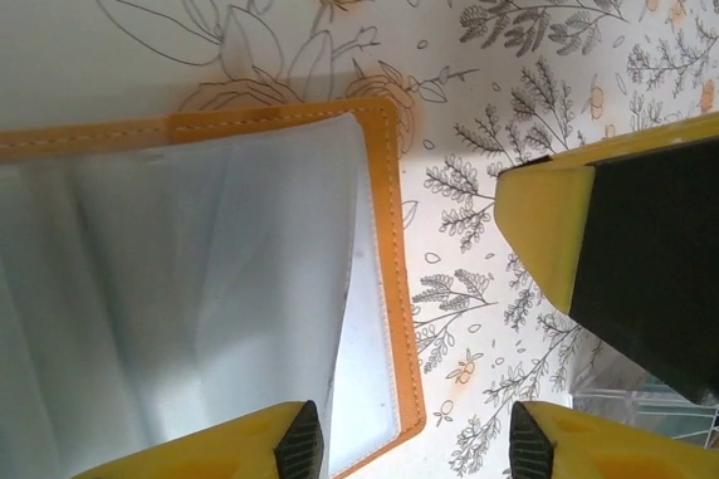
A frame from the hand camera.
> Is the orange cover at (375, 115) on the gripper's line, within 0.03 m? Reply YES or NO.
NO
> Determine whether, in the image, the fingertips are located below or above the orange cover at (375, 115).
below
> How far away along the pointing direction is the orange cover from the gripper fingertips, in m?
0.072 m
